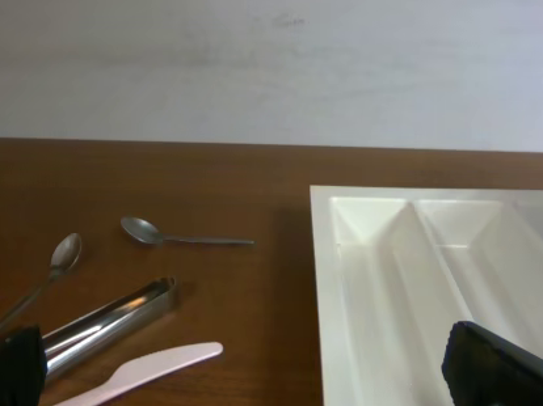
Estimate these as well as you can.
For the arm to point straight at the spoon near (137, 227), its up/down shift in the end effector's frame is 14 cm down.
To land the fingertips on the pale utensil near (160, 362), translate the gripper 6 cm to the left, 16 cm down and 14 cm forward.
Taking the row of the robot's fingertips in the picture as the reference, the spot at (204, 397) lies below it.
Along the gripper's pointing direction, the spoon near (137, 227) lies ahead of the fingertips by 29 cm.
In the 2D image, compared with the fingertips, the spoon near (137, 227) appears higher.
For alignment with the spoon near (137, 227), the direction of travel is left.
